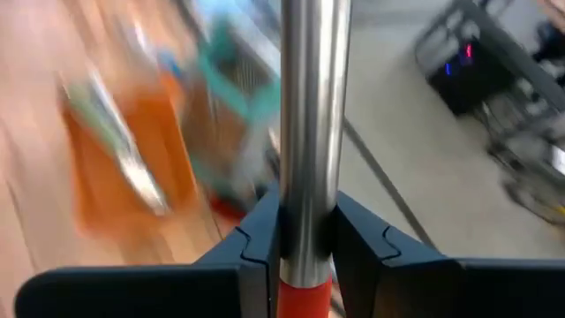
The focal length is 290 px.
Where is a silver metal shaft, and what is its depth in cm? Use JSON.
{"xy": [314, 44], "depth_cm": 7.4}
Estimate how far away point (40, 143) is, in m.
0.419
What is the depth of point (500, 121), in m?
2.463
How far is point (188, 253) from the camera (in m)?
0.421
